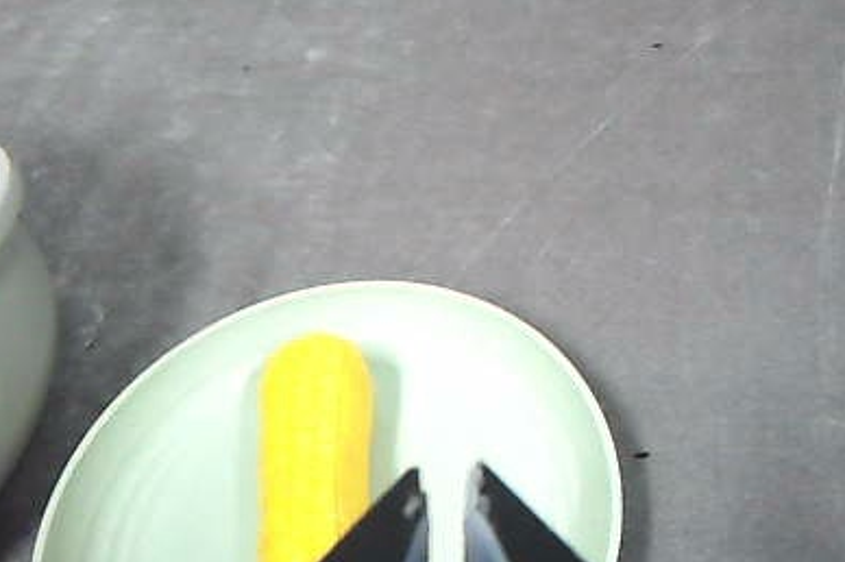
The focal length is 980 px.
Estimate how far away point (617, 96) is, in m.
0.48
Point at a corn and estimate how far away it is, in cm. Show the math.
Position in the image: (316, 386)
Edges: (262, 469), (369, 469)
Size in pixels = 369 - 262 = 107 px
Actual size ≈ 3.8 cm
Distance = focal length * actual size / size in pixels = 980 * 3.8 / 107 = 34.8 cm
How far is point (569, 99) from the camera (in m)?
0.49
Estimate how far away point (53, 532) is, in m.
0.34
